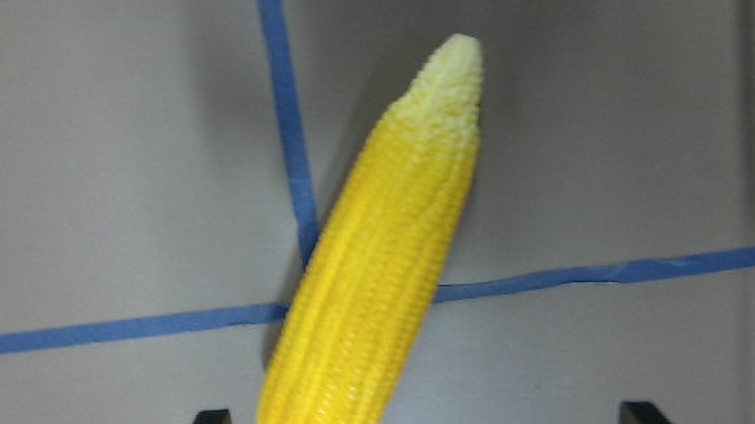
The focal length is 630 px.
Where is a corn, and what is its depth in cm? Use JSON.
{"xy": [375, 273], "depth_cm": 23.8}
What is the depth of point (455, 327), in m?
0.295
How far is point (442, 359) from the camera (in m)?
0.299
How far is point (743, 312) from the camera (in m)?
0.296
